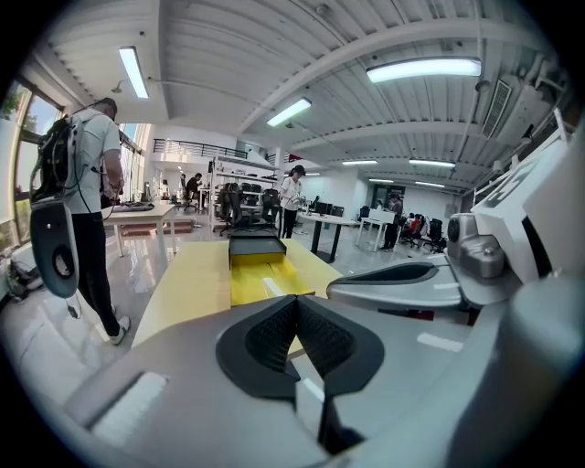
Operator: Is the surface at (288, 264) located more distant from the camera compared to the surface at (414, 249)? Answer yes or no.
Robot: No
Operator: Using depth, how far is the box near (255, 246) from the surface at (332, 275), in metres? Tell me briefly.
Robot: The 3D distance between the box near (255, 246) and the surface at (332, 275) comes to 0.51 meters.
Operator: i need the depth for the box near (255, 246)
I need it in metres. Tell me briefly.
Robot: The range from the camera to the box near (255, 246) is 0.84 meters.
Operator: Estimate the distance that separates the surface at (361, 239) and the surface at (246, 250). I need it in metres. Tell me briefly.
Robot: The distance from the surface at (361, 239) to the surface at (246, 250) is 7.16 meters.
